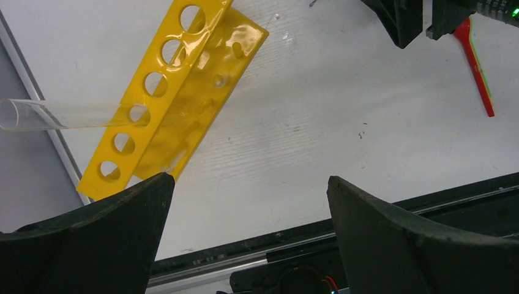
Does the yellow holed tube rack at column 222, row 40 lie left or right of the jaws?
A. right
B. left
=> B
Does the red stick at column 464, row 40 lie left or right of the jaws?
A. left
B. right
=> B
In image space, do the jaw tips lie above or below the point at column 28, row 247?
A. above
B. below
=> A
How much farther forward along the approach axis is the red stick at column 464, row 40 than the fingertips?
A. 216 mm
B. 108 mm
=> A
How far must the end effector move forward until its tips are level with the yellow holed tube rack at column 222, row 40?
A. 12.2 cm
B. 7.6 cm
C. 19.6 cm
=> C
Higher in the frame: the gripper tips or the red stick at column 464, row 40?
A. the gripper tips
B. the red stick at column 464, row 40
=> B
